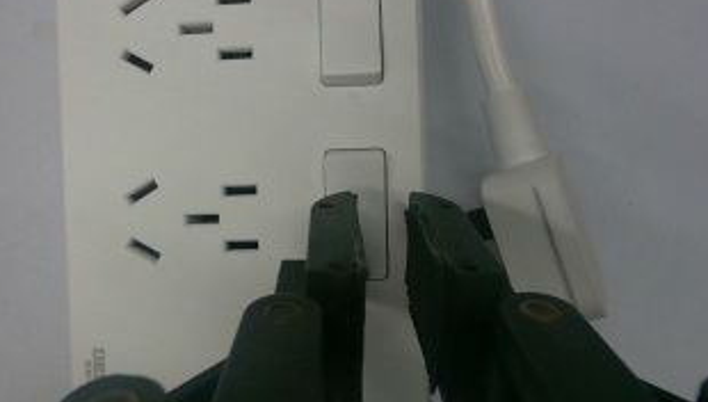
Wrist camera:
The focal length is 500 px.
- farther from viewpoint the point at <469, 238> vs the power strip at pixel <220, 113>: power strip at pixel <220, 113>
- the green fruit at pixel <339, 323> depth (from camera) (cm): No green fruit visible.
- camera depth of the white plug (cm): 10.5
